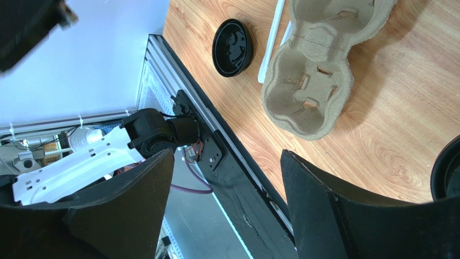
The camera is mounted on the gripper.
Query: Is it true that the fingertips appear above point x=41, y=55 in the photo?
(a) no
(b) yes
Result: (a) no
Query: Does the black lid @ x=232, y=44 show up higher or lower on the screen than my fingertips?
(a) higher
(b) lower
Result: (a) higher
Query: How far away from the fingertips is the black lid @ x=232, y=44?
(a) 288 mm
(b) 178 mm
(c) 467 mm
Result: (a) 288 mm
